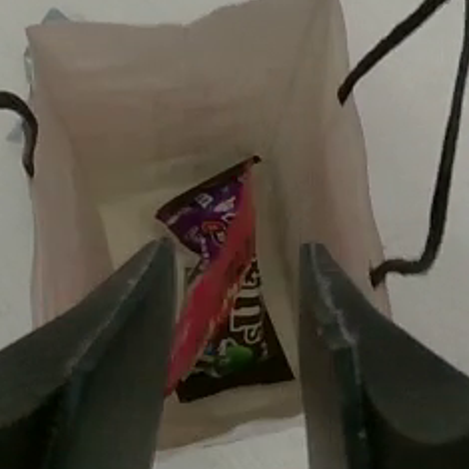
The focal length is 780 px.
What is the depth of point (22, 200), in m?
0.435
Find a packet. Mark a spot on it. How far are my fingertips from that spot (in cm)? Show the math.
Where the fingertips would meet: at (234, 262), depth ≈ 14.9 cm
Packet: at (224, 338), depth ≈ 39.6 cm
Ahead = object depth - fingertip depth = 39.6 - 14.9 = 24.7 cm
Right of the fingertips ≈ -1.6 cm
Down from the fingertips ≈ 6.6 cm
Distance = √(ahead² + right² + down²) = √(24.7² + (-1.6)² + 6.6²) = 25.6 cm
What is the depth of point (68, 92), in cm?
25.1
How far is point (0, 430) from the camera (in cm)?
6.2
